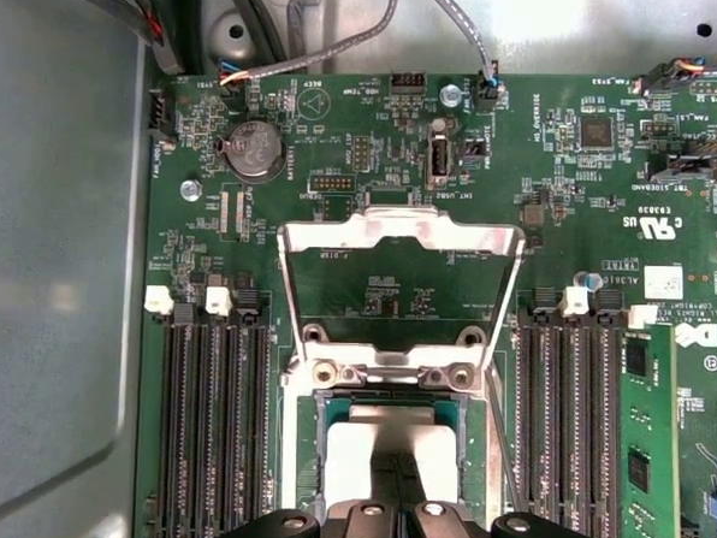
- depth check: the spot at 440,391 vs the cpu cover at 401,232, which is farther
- the spot at 440,391
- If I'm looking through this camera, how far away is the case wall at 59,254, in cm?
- 13.2 centimetres
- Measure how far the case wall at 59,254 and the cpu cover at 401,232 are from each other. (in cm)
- 9.6 centimetres
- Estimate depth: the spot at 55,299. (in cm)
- 13.1 centimetres
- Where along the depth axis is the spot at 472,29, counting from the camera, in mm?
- 122 millimetres
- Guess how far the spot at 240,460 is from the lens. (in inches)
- 6.5 inches
